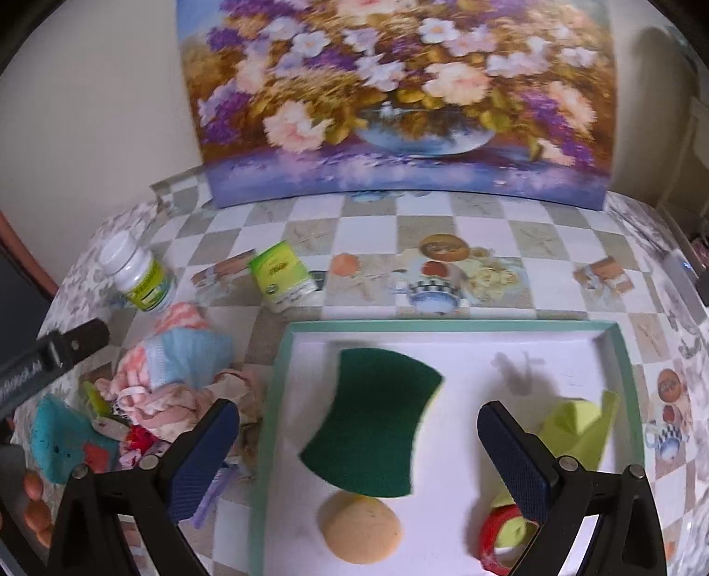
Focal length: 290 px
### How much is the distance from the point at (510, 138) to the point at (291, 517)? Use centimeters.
44.6 centimeters

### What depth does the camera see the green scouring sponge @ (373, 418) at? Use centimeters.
16.7 centimeters

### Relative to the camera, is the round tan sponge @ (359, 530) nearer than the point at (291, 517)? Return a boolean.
true

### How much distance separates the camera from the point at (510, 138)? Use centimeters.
28.4 centimeters

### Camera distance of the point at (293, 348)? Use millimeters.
224 millimeters

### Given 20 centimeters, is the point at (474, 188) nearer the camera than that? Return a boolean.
false

